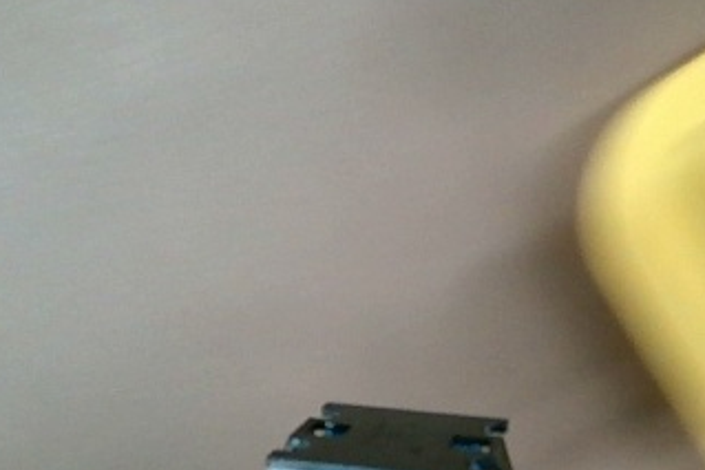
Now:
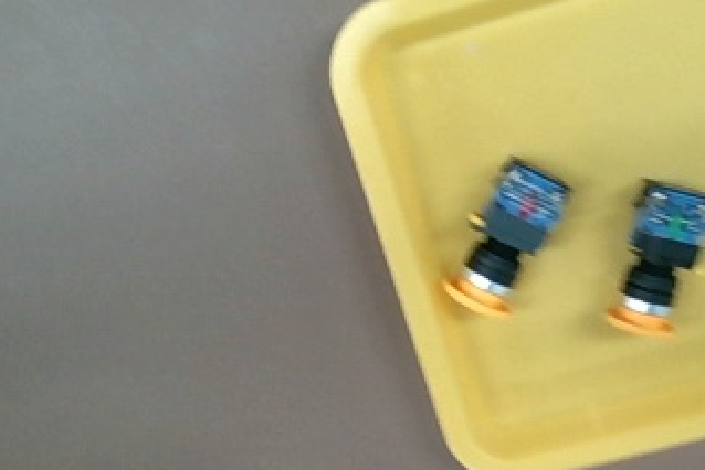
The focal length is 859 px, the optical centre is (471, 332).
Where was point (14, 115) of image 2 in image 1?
[37, 415]
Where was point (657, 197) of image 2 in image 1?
out of view
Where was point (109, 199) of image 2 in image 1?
out of view
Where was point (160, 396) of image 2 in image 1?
out of view
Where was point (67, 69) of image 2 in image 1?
[100, 317]
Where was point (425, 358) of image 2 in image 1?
out of view
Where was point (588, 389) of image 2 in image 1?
out of view
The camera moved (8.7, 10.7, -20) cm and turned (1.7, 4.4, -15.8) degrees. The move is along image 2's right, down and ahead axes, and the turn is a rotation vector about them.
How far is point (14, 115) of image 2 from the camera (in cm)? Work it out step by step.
Same point in image 1: (37, 415)
Lens distortion: small
With the camera's turn undone = (37, 415) rotated by (-1.7, -4.4, 15.8) degrees = (-59, 308)
Parallax in y = 308 − 115 = 193 px
Pixels from centre = 308 − 332 = -24 px
Depth = (focal length × move down − pixels from centre × move ahead) / parallax = (859 × 10.7 − (-24) × (-20)) / 193 = (9191.3 − 480) / 193 = 8711.3 / 193 = 45.1 cm
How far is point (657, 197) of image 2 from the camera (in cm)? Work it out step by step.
Same point in image 1: out of view, so can't triangulate
Depth ≈ 42.7 cm
